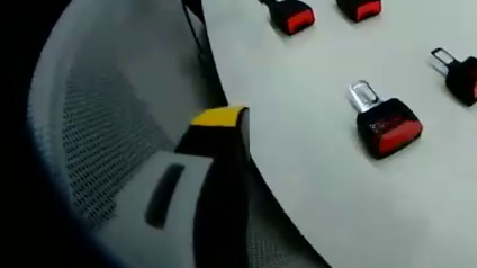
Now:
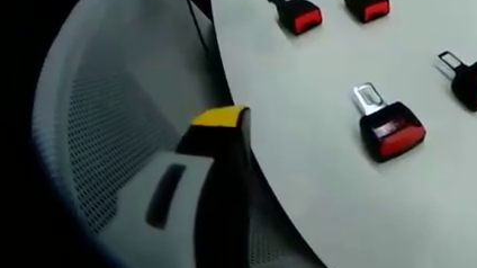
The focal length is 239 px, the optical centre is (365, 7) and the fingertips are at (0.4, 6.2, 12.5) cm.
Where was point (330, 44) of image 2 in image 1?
[323, 43]
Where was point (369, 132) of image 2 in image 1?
[366, 129]
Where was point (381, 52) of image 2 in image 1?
[374, 50]
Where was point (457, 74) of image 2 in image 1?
[450, 70]
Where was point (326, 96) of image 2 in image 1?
[321, 94]
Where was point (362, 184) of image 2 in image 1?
[360, 181]
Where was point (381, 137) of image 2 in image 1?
[379, 134]
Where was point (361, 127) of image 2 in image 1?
[358, 125]
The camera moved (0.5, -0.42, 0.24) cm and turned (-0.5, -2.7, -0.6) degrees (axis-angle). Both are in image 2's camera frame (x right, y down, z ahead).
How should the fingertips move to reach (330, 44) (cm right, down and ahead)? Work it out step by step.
In image 1: (323, 43)
Lens distortion: small
With the camera's turn undone = (323, 43) rotated by (0.5, 2.7, 0.6) degrees = (334, 40)
Parallax in x = 334 - 330 = 4 px, too small to triangulate
Estimated depth ≈ 32.7 cm
Right of the camera = (x - centre x) · depth / focal length = (330 - 365) · 32.7 / 239 = -4.8 cm
Down from the camera = (y - centre y) · depth / focal length = (44 - 7) · 32.7 / 239 = 5.1 cm
Offset = (right, down, depth) - fingertips = (-4.8, 5.1, 32.7) - (0.4, 6.2, 12.5) = (-5.2, -1.1, 20.2) cm
Is that point where the fingertips would close? no
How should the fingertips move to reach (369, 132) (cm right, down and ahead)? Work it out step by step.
In image 1: (366, 129)
Lens distortion: too large to triangulate
Estimated depth ≈ 19.0 cm
Right of the camera ≈ 0.4 cm
Down from the camera ≈ 11.0 cm
Offset = (right, down, depth) - fingertips = (0.4, 11.0, 19.0) - (0.4, 6.2, 12.5) = (0.0, 4.8, 6.5) cm
Is that point where the fingertips would close? no
